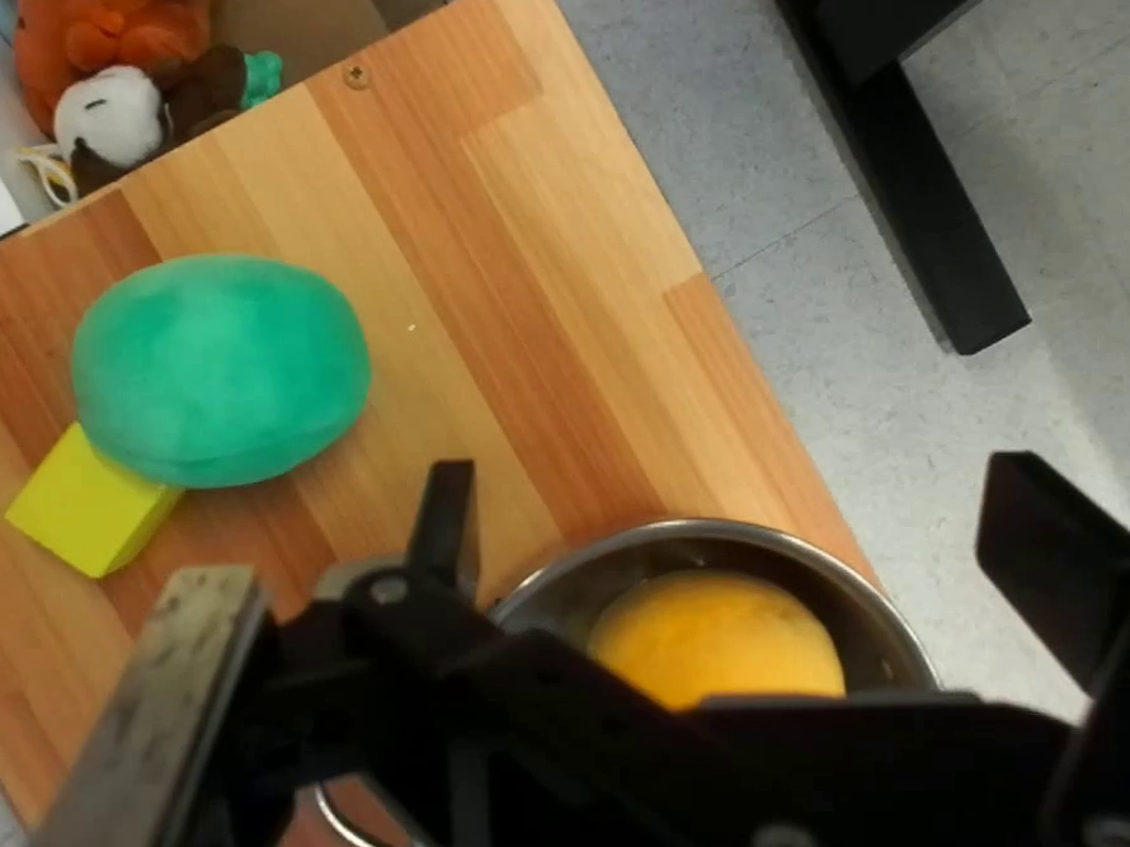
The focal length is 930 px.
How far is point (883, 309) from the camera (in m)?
0.898
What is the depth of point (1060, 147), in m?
0.914
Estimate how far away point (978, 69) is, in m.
0.908
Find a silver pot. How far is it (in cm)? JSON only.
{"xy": [558, 602], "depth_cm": 25.3}
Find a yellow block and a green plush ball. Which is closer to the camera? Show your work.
Yellow block: at (89, 511), depth ≈ 23.8 cm
Green plush ball: at (219, 361), depth ≈ 21.2 cm
Depths: 21.2 < 23.8
Closer to the camera: green plush ball
